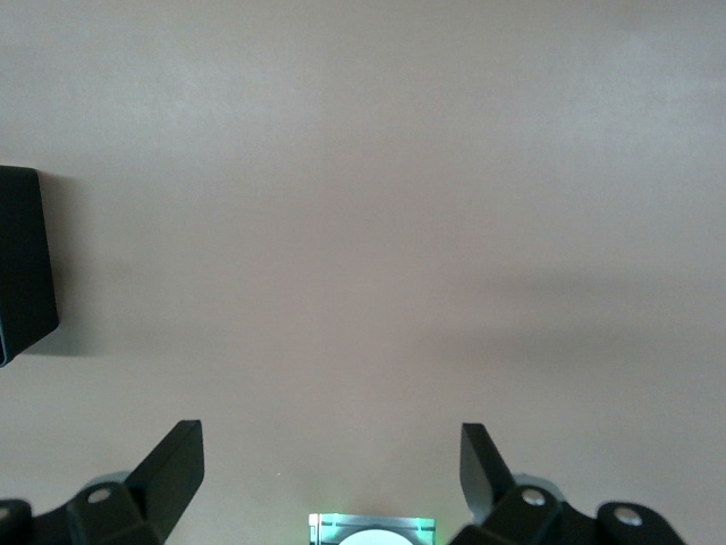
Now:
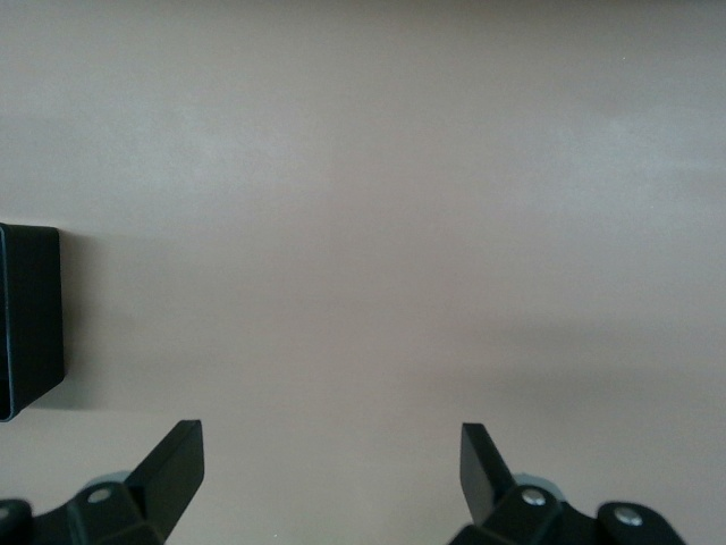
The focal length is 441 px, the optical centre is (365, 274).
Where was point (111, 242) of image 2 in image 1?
[93, 183]
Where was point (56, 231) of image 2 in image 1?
[34, 171]
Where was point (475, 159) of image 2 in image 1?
[479, 83]
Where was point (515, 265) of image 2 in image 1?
[521, 199]
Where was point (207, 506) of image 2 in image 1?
[209, 448]
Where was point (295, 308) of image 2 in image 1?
[289, 248]
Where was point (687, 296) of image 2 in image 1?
[704, 230]
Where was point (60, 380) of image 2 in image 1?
[54, 328]
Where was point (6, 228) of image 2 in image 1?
out of view
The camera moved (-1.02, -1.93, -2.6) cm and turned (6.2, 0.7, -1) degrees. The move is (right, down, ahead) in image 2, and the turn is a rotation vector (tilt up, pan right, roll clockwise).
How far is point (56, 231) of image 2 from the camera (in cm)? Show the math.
Match in image 1: (34, 171)
Lens distortion: small
Without the rotation = (34, 171) rotated by (-6.2, -0.7, 1) degrees = (34, 214)
Parallax in x = 34 - 56 = -22 px
Pixels from centre = 34 - 365 = -331 px
Depth = (focal length * move right - pixels from centre * move ahead) / parallax = (441 * (-1.02) - (-331) * (-2.6)) / (-22) = (-449.82 - 860.6) / (-22) = -1310.42 / (-22) = 59.6 cm
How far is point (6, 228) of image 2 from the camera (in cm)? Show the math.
Match in image 1: out of view, so can't triangulate
Depth by eye ~ 48.6 cm
